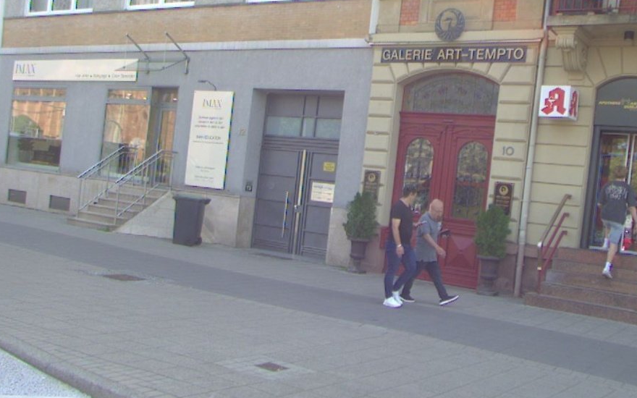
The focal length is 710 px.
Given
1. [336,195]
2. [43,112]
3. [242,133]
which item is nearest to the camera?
[336,195]

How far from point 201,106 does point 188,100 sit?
0.58 metres

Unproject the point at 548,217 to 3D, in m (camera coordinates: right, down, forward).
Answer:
(4.07, 0.31, 12.43)

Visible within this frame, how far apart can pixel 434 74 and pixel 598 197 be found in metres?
4.32

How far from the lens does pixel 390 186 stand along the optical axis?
565 inches

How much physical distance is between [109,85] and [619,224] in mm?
13694

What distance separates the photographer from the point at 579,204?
12.1 meters

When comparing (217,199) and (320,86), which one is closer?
(320,86)

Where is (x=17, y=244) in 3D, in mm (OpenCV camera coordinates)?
(-5150, 759, 12553)

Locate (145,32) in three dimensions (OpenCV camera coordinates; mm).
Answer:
(-4434, -4090, 18682)

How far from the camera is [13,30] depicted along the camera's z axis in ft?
72.2

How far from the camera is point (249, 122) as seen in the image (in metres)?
16.5

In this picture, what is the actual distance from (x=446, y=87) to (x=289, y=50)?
395 cm

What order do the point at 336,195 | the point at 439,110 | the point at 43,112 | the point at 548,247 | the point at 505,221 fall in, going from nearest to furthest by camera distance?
the point at 548,247 < the point at 505,221 < the point at 439,110 < the point at 336,195 < the point at 43,112

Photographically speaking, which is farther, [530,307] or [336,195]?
[336,195]

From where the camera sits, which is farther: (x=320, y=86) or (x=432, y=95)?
(x=320, y=86)

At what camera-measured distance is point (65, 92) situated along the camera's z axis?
24.4 metres

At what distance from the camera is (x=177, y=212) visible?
51.1 ft

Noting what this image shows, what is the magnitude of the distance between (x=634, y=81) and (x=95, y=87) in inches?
546

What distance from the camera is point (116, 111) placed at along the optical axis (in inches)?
779

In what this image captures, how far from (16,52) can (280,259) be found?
1181 cm

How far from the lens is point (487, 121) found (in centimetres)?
1335

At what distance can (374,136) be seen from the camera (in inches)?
565
